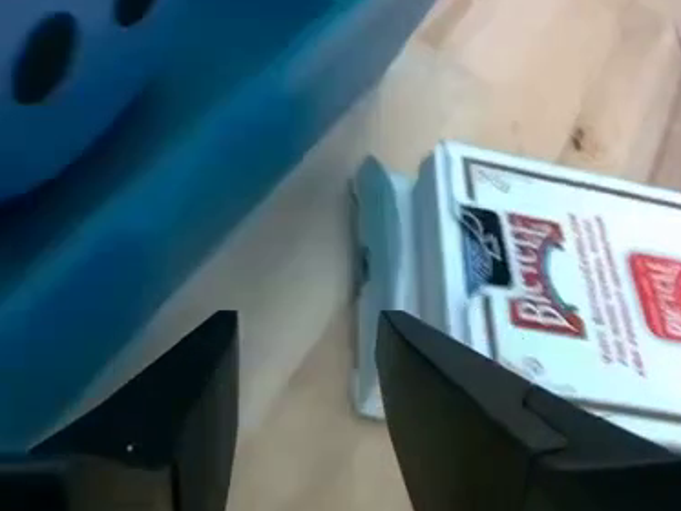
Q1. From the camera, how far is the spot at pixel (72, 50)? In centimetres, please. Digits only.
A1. 8.9

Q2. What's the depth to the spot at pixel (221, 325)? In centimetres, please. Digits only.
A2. 9.6

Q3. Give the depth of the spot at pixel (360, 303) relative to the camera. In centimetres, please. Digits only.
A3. 13.2

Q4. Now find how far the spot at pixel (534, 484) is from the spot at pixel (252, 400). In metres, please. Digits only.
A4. 0.068

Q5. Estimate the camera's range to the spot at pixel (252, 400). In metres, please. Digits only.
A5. 0.118

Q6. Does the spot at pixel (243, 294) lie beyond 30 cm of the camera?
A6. no

